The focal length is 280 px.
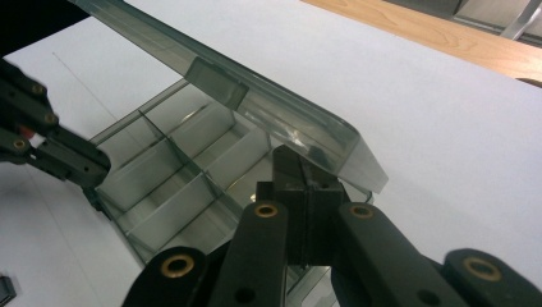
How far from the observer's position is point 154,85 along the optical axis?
32.4cm

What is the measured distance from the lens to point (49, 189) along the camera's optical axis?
0.826 ft

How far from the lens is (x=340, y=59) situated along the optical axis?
31.9 cm

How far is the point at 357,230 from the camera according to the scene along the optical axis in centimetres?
6.4

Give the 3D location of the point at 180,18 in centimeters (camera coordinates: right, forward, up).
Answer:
(-13.1, 40.3, 19.6)

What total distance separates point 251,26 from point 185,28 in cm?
9.3

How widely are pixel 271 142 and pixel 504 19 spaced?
1586 mm

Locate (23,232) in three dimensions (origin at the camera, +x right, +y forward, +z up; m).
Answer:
(-0.206, 0.230, -0.066)

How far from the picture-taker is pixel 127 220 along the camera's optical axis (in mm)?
226

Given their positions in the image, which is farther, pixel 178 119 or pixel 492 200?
pixel 178 119

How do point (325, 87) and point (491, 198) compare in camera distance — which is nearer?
point (491, 198)

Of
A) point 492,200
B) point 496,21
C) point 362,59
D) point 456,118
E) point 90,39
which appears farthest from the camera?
point 496,21

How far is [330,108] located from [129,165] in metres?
0.188

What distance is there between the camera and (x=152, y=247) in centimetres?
20.2

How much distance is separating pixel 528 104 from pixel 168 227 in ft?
1.096

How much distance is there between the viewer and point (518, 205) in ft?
0.673

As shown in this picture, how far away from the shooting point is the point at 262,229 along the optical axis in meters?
0.064

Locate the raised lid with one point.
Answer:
(243, 90)
